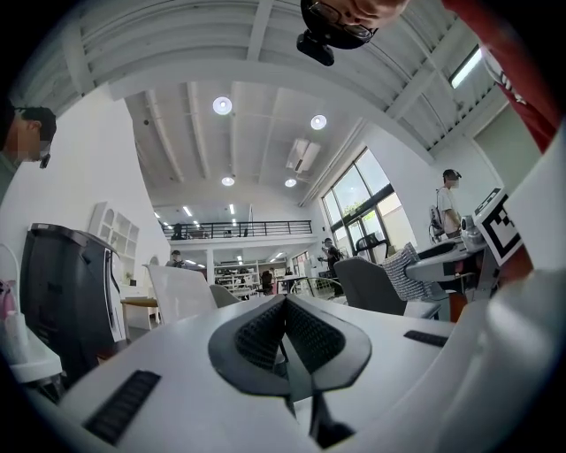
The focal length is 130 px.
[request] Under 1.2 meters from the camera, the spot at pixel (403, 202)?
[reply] no
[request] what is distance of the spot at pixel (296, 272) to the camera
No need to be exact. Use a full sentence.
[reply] From the lens, the spot at pixel (296, 272) is about 6.1 meters away.
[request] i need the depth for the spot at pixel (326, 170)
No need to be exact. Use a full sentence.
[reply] The distance between the camera and the spot at pixel (326, 170) comes out to 4.6 meters.
